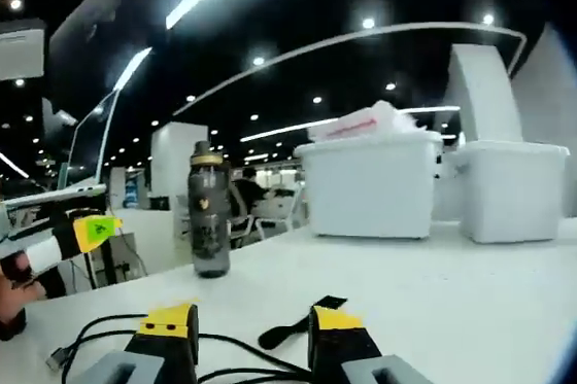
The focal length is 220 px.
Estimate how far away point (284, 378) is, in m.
0.13
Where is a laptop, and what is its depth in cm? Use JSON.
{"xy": [78, 174], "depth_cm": 43.3}
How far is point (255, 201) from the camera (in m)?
2.85
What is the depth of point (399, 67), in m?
2.52
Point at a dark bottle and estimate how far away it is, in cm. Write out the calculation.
Position in the image: (209, 177)
Edge pixels: (189, 210), (228, 208)
Apparent span = sqrt((228 - 189)^2 + (210 - 208)^2) = 39 px
Physical span ≈ 6.9 cm
Distance from the camera = focal length * physical span / apparent span = 220 * 6.9 / 39 = 38.9 cm
